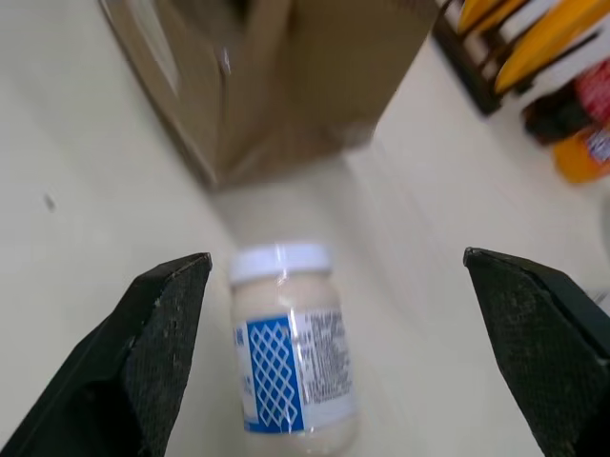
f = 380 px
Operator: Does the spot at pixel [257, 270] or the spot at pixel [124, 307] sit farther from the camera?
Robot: the spot at pixel [257, 270]
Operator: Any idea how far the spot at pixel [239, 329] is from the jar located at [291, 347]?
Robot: 22 mm
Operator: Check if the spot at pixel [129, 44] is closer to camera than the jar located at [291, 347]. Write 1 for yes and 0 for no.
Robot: 0
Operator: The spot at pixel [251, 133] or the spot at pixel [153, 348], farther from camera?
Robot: the spot at pixel [251, 133]
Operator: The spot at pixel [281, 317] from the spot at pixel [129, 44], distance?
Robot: 173 mm
